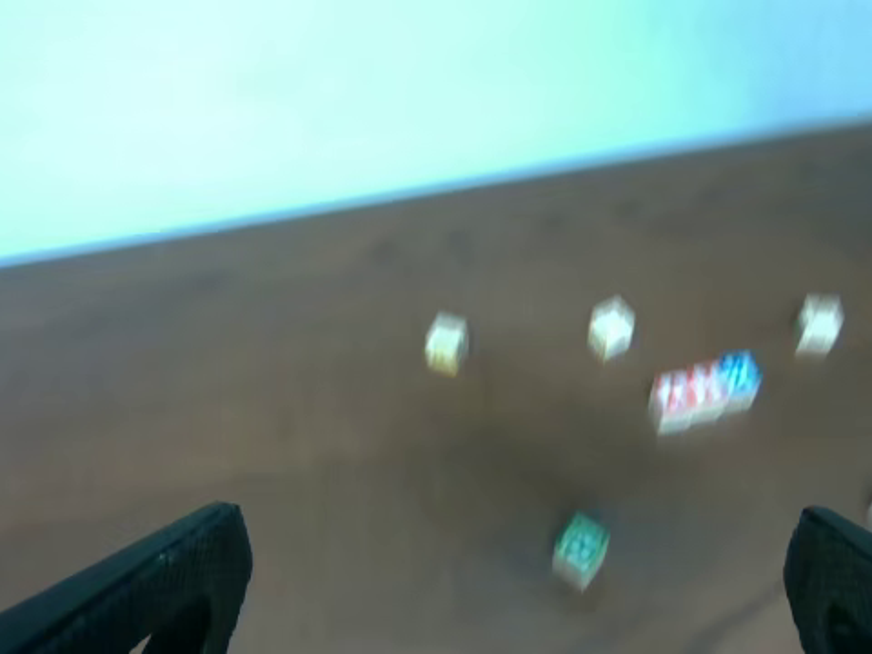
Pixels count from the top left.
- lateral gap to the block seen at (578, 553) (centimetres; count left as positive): -4.7
